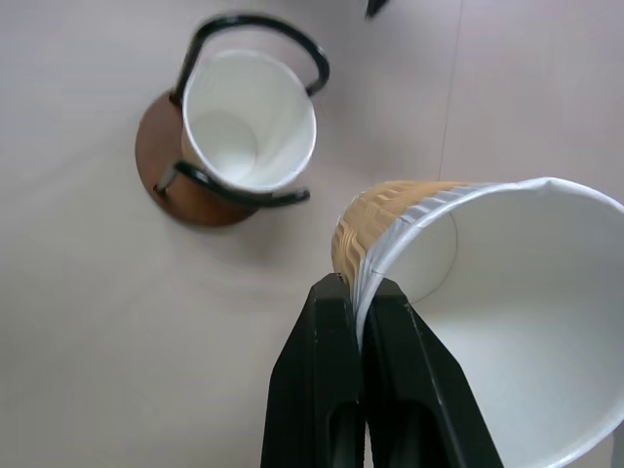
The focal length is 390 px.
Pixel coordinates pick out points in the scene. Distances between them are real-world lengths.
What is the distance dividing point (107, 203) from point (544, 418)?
0.26m

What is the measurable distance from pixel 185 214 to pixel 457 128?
303mm

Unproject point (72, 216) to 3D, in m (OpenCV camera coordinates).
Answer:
(-0.152, -0.011, 0.249)

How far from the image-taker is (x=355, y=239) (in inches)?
3.57

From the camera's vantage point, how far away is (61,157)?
0.804ft

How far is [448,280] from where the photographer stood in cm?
15.0

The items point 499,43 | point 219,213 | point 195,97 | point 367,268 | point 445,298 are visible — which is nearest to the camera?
point 367,268

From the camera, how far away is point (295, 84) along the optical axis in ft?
0.72

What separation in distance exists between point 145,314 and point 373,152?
23.8 cm

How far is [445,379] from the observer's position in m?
0.06

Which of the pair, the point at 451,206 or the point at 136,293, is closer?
the point at 451,206

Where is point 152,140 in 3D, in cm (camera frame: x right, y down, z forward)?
(-10.6, -6.4, 26.3)

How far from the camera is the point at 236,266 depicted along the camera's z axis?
0.30 meters

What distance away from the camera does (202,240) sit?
28.7cm

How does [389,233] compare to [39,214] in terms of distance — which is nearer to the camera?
[389,233]

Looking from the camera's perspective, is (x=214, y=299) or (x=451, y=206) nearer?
(x=451, y=206)

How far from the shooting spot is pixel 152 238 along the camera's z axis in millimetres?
270

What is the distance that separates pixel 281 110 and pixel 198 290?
14.3 centimetres

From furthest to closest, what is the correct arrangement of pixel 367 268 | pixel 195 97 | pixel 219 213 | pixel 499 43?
pixel 499 43 > pixel 219 213 > pixel 195 97 > pixel 367 268

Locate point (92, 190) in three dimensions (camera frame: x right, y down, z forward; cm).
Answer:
(-14.2, -2.9, 25.3)

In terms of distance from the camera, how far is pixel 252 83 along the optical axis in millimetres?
233

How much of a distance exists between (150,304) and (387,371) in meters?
0.25

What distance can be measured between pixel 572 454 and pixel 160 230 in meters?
0.25
